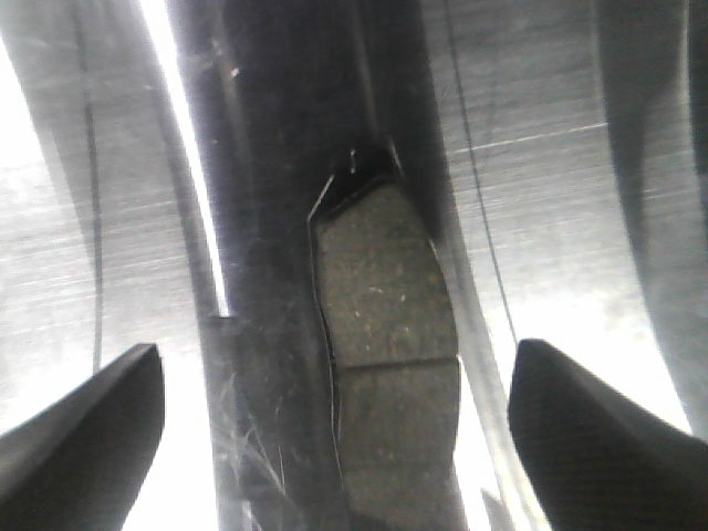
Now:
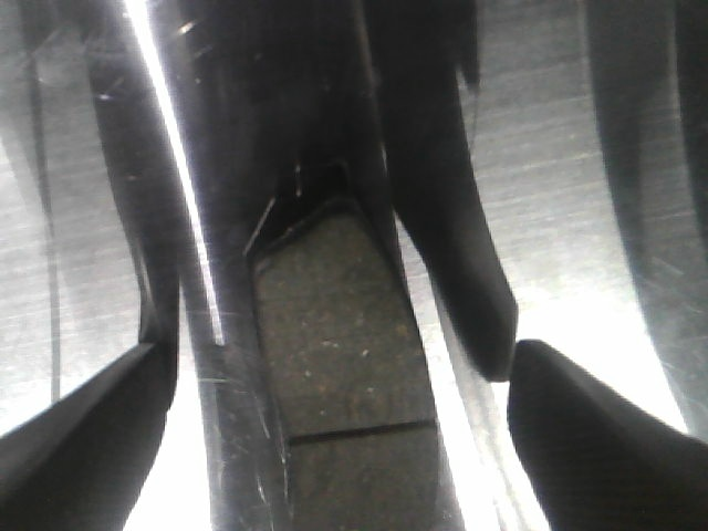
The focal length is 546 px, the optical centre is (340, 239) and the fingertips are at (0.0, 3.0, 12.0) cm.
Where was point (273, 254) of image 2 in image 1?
[333, 216]
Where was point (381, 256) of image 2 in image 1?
[417, 218]
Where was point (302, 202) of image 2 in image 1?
[356, 178]
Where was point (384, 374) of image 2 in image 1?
[418, 316]
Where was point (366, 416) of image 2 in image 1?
[403, 351]
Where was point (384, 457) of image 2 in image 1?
[416, 388]
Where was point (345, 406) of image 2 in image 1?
[386, 342]
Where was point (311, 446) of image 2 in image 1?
[357, 376]
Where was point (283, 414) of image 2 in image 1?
[336, 348]
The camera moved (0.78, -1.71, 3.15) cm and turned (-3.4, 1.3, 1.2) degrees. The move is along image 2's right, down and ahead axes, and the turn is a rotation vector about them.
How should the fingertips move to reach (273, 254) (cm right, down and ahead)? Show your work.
In image 1: (333, 216)
Lens distortion: small
Corrected for the turn = (333, 216) rotated by (3.4, -1.3, -1.2) degrees = (320, 184)
Disparity in y = 184 - 254 = -70 px
Pixels from centre = 184 - 239 = -55 px
Depth = (focal length × move down - pixels from centre × move ahead) / disparity = (546 × (-1.71) - (-55) × 3.15) / (-70) = (-933.66 - (-173.25)) / (-70) = -760.41 / (-70) = 10.9 cm
Right of the camera = (x - centre x) × depth / focal length = (273 - 340) × 10.9 / 546 = -1.3 cm
Down from the camera = (y - centre y) × depth / focal length = (254 - 239) × 10.9 / 546 = 0.3 cm
From the fingertips = (right, down, depth) - fingertips = (-1.3, 0.3, 10.9) - (0.0, 3.0, 12.0) = (-1.3, -2.7, -1.1) cm
Between the fingers? no
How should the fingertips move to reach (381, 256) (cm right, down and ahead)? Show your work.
In image 1: (417, 218)
Lens distortion: small
Corrected for the turn = (417, 218) rotated by (3.4, -1.3, -1.2) degrees = (404, 184)
Disparity in y = 184 - 256 = -72 px
Pixels from centre = 184 - 239 = -55 px
Depth = (focal length × move down - pixels from centre × move ahead) / disparity = (546 × (-1.71) - (-55) × 3.15) / (-72) = (-933.66 - (-173.25)) / (-72) = -760.41 / (-72) = 10.6 cm
Right of the camera = (x - centre x) × depth / focal length = (381 - 340) × 10.6 / 546 = 0.8 cm
Down from the camera = (y - centre y) × depth / focal length = (256 - 239) × 10.6 / 546 = 0.3 cm
From the fingertips = (right, down, depth) - fingertips = (0.8, 0.3, 10.6) - (0.0, 3.0, 12.0) = (0.8, -2.7, -1.4) cm
Between the fingers? no
